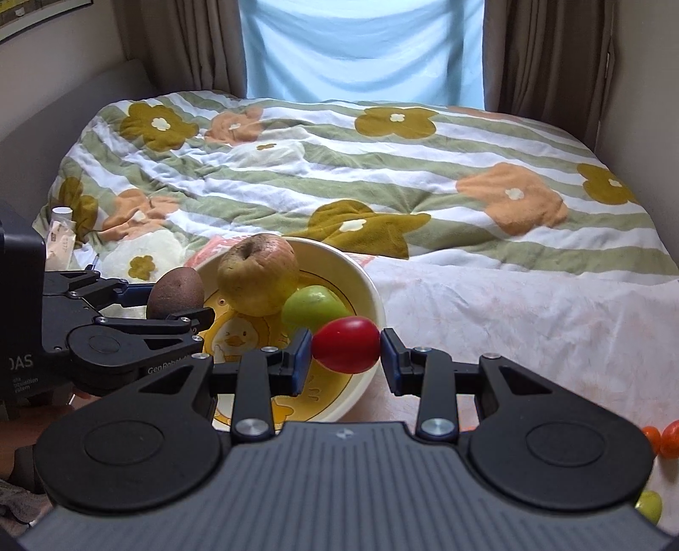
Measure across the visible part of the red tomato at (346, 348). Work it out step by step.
True span ≈ 2.6 cm
Endpoints: (346, 317), (346, 373)
Apparent span = 373 − 317 = 56 px
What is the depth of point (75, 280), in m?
0.168
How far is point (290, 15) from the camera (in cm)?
110.0
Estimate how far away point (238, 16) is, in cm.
105.6
